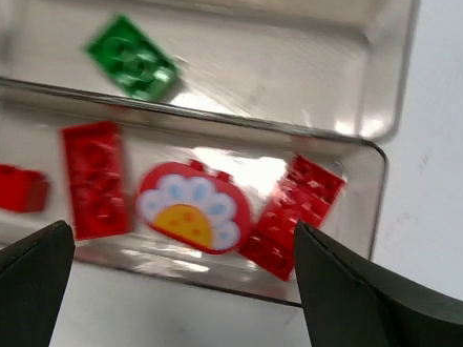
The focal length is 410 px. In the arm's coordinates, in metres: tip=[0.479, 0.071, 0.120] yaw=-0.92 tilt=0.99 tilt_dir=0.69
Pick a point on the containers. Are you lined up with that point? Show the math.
Containers: pixel (394, 54)
Where the gripper would land, going straight down: (195, 230)
Error right in the image: about 0.101 m
Error up in the image: about 0.090 m
Image right, in the arm's axes = (cos(yaw), sin(yaw)) = (cos(-0.92), sin(-0.92)) = (0.606, -0.796)
Image up, in the arm's axes = (-sin(yaw), cos(yaw)) = (0.796, 0.606)
Move = error right * image right + error up * image up = 0.101 * (0.606, -0.796) + 0.090 * (0.796, 0.606) = (0.133, -0.026) m
Goal = tip + move = (0.479, 0.071) + (0.133, -0.026) = (0.612, 0.045) m
Length of the move = sqrt(0.133^2 + (-0.026)^2) = 0.136 m
Lined up (within 0.02 m)? 0.136 >= 0.02, so no
